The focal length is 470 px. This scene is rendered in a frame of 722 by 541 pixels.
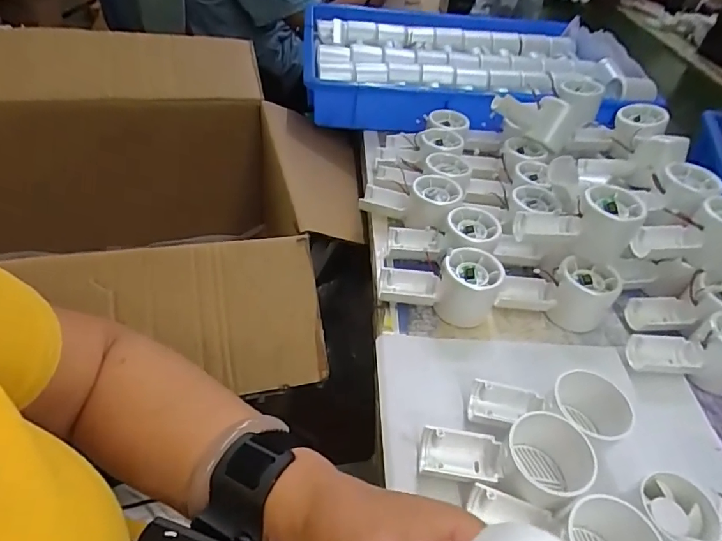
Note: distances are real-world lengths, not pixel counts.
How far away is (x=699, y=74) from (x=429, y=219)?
3.756 feet

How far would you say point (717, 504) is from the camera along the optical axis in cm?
35.2

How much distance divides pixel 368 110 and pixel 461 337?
403mm

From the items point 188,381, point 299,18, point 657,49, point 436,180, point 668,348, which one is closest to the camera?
point 188,381

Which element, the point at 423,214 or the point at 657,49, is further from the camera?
the point at 657,49

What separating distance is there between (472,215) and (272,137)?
15.29 inches

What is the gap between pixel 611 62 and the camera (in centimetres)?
78.0

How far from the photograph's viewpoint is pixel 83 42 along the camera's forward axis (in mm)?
725

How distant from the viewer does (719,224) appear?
45.5 centimetres

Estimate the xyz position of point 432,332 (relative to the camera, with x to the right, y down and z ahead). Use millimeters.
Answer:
(70, 60, 459)

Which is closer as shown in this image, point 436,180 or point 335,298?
point 436,180

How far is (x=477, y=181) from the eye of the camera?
59.1 centimetres

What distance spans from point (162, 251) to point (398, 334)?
248 mm

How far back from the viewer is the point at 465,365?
431 mm

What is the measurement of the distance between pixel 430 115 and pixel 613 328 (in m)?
0.369

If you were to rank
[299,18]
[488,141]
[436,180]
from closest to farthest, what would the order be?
[436,180]
[488,141]
[299,18]

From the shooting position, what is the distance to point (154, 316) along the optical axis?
0.457 metres

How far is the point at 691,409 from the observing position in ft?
1.400

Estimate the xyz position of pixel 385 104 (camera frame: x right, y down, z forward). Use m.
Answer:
(0.037, -0.244, 0.694)

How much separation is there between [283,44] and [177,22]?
1.077 ft

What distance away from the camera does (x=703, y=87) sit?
1211 millimetres

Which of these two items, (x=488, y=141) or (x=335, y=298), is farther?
(x=335, y=298)

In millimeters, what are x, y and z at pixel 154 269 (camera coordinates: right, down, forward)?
(-201, -1, 461)
